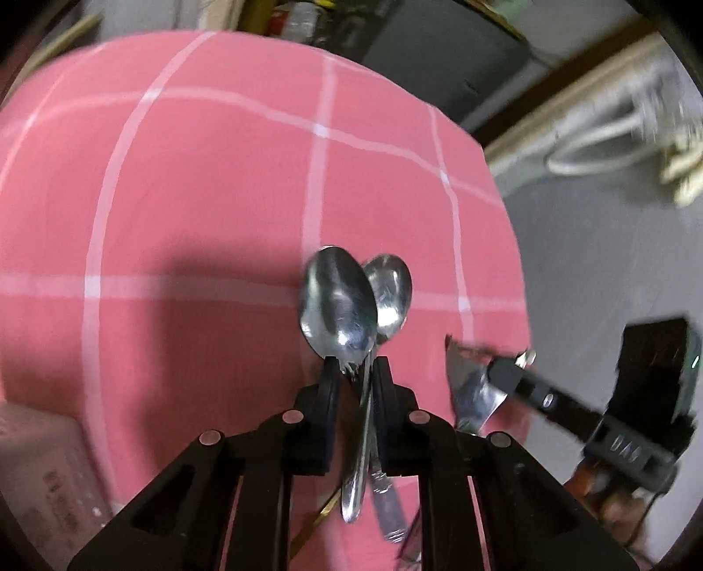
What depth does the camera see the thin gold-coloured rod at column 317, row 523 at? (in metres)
0.103

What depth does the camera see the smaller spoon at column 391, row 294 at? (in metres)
0.142

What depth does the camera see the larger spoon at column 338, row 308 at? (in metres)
0.122

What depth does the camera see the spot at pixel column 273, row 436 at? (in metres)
0.070

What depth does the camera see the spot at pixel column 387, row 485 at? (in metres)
0.122

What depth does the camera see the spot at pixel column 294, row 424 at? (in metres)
0.076

